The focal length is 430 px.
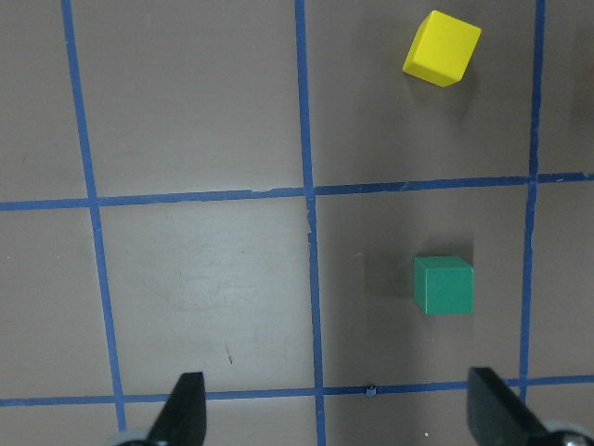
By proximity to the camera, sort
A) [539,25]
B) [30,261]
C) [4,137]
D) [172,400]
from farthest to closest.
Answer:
[30,261], [4,137], [539,25], [172,400]

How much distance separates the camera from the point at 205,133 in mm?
469

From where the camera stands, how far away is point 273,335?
51.7 cm

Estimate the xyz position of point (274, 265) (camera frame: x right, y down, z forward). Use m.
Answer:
(-0.035, 0.049, 0.499)

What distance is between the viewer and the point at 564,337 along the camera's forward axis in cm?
51.3

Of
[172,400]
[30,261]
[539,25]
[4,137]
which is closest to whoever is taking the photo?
[172,400]

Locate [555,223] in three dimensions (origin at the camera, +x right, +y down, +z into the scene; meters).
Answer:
(0.280, 0.001, 0.484)

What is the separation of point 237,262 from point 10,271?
0.266 metres

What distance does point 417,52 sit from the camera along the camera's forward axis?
1.329 feet

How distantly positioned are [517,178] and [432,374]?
24.9cm

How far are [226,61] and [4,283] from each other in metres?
0.367

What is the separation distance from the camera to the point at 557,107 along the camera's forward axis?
0.458m

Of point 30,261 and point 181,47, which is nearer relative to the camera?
point 181,47

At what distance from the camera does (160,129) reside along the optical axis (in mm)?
468

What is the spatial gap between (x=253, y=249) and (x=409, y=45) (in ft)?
0.900

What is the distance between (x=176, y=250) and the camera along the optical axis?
49.7cm

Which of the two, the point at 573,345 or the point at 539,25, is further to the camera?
the point at 573,345

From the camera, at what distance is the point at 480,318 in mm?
508

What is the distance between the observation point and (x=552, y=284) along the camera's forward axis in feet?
1.639

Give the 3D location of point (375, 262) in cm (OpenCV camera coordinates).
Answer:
(8.1, 4.6, 49.6)

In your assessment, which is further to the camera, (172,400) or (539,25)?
(539,25)

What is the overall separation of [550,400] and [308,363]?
30.1 centimetres

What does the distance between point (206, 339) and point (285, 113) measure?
0.279 meters
